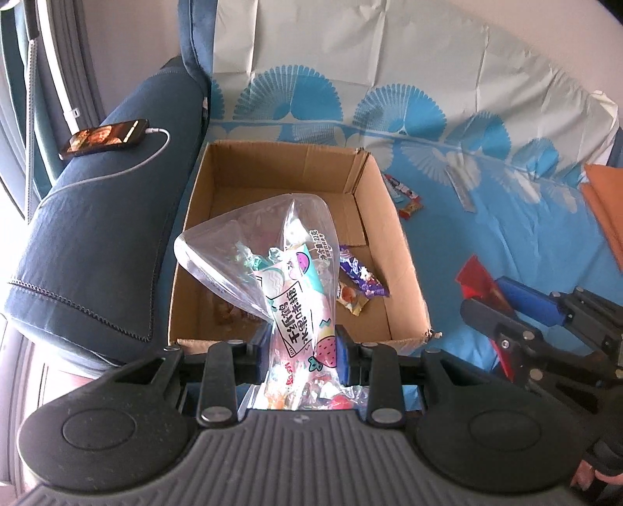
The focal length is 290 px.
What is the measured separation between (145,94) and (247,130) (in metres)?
0.267

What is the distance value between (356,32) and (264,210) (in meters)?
0.655

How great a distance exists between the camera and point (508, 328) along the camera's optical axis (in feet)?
0.404

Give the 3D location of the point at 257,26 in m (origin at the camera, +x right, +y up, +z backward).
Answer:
(-0.110, 0.551, -0.514)

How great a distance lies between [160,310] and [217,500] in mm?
387

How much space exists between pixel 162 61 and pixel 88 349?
34.98 inches

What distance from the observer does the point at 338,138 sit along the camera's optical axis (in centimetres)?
66.7

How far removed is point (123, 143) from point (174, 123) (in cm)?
15.8

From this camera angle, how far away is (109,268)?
0.291 metres

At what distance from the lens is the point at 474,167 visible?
72.2 cm

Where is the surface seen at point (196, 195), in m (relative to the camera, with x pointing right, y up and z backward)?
(-0.150, 0.090, -0.381)

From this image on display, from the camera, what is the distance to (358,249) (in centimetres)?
47.9

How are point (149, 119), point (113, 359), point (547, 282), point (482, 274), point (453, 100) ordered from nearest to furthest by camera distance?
point (482, 274) < point (113, 359) < point (149, 119) < point (547, 282) < point (453, 100)

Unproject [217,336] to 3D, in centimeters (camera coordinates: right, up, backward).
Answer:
(-11.3, -10.0, -36.1)

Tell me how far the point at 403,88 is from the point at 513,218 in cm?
45.8

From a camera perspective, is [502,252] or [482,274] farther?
[502,252]

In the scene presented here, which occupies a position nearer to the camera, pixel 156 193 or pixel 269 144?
pixel 156 193

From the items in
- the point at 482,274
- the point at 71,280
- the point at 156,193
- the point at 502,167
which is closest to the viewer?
the point at 482,274

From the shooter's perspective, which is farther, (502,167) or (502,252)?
(502,167)

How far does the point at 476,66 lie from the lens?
575 mm

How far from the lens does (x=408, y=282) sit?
353 mm

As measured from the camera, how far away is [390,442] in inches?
2.02

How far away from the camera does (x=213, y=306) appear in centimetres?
37.8
